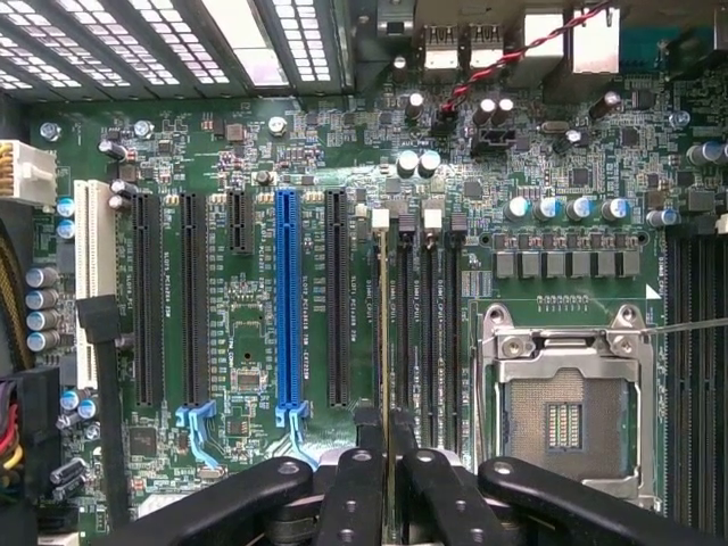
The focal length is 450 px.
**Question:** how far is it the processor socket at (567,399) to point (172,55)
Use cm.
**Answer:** Somewhere around 20.5 centimeters.

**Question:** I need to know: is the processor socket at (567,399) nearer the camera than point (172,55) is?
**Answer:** no

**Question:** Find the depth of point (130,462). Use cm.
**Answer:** Depth: 19.8 centimeters.

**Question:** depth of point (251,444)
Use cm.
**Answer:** I'd estimate 19.6 centimeters.

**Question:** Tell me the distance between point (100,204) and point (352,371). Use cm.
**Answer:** Close to 12.7 centimeters.

